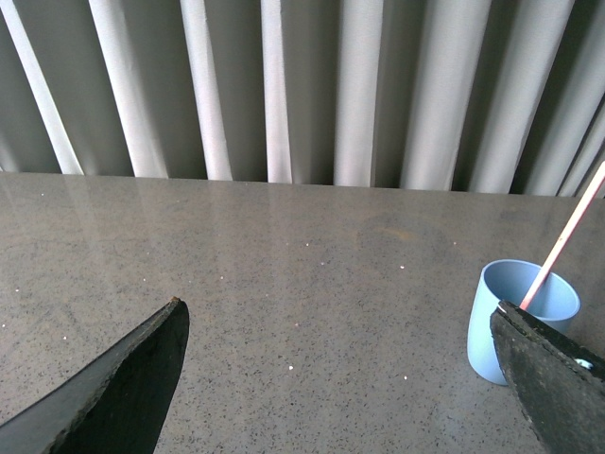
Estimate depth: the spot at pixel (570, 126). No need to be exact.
64 cm, roughly.
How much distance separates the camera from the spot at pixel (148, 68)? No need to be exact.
Roughly 63 cm.
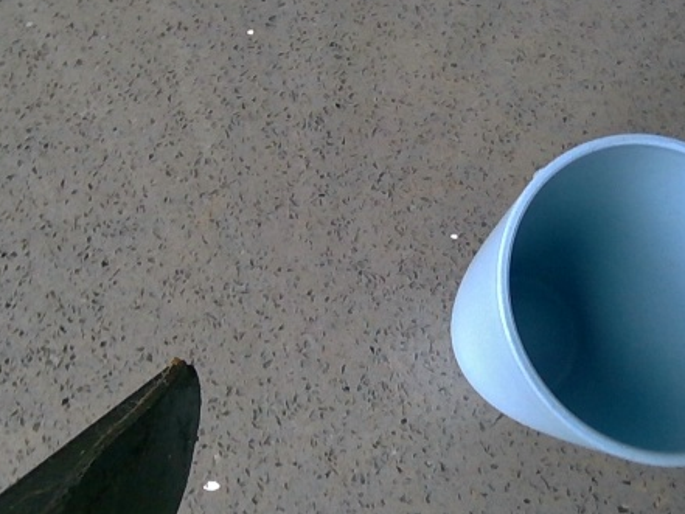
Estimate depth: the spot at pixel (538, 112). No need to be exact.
27 cm, roughly.
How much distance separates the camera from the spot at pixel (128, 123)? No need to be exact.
Roughly 26 cm.
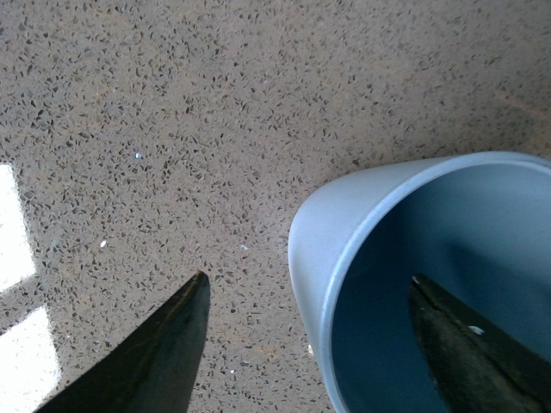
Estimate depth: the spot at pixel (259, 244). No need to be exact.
18 cm, roughly.
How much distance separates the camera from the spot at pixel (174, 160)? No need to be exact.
Roughly 17 cm.
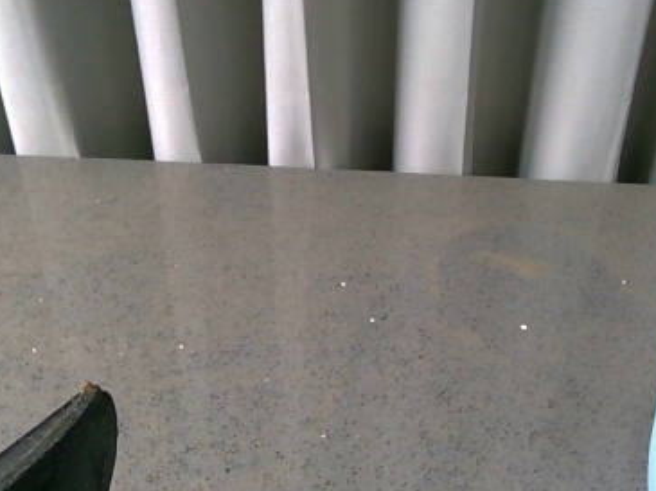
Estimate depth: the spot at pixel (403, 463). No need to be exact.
41 cm, roughly.
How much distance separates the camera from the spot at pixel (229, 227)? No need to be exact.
Roughly 65 cm.
